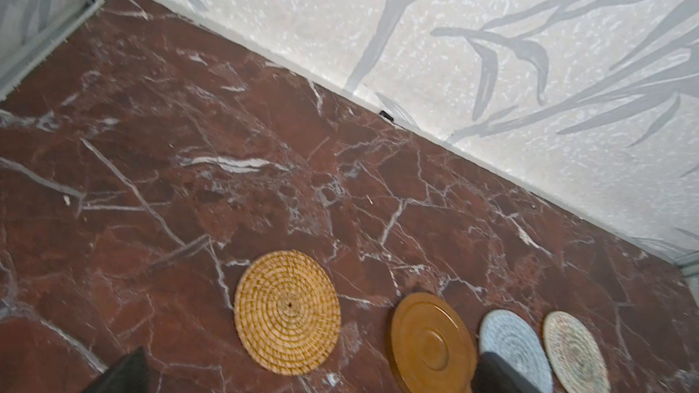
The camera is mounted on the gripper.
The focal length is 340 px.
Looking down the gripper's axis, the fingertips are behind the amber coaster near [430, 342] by 19.0 cm.
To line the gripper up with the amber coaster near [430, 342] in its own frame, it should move 13.3 cm to the right and 22.3 cm down.
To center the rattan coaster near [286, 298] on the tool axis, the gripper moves 2.0 cm to the left and 15.6 cm down.
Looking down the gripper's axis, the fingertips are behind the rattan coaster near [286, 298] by 18.4 cm.
